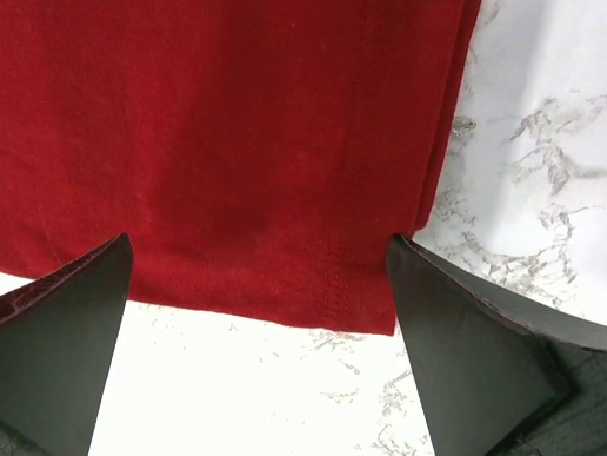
the red cloth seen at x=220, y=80 left or right of hand = left
the red cloth forward distance from tips along the gripper's pointing direction = 3 cm
